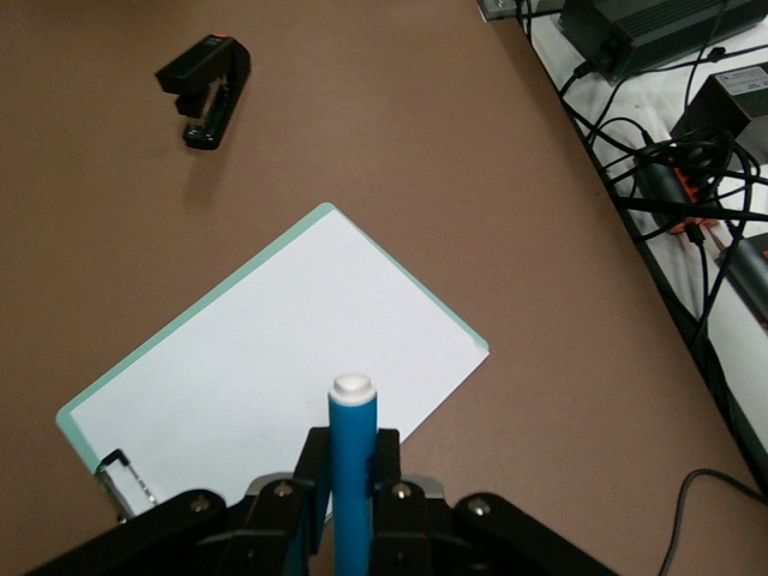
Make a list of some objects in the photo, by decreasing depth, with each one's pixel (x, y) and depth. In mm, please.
black stapler: [209, 78], 472 mm
black power adapter: [735, 101], 442 mm

